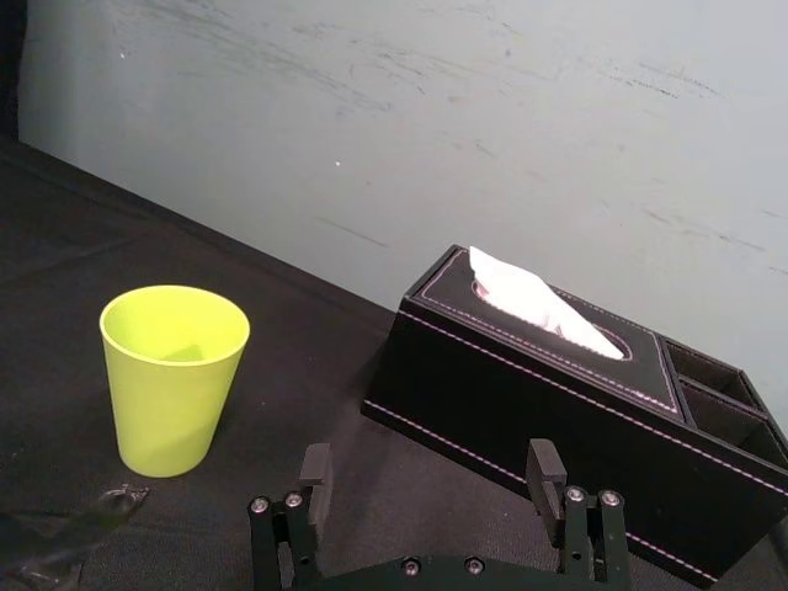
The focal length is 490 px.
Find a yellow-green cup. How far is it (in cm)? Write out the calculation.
Position in the image: (174, 337)
Endpoints: (168, 286), (195, 465)
Size in pixels = √((195 − 168)² + (465 − 286)²) = 181 px
Real size ≈ 9.4 cm
Distance = focal length × real size ÷ size in pixels = 490 × 9.4 ÷ 181 = 25.4 cm
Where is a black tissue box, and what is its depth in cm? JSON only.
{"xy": [666, 425], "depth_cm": 25.9}
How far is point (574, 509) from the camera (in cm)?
14.7
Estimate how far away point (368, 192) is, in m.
0.700
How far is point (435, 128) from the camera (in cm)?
63.7
